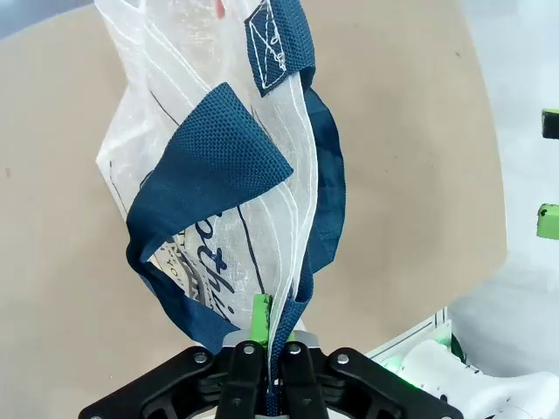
How far into the scene is the spot at 323,377, counting from the camera? Roughly is fine. Say it as you would aloud.
Nine centimetres.
How far into the scene is the spot at 382,169, counting from the camera? Roughly is fine. Say it as you would aloud.
Forty-four centimetres.
How far into the scene is the spot at 55,338, counting from the camera? Roughly is fine. Say it as you would aloud.
Thirty-two centimetres.
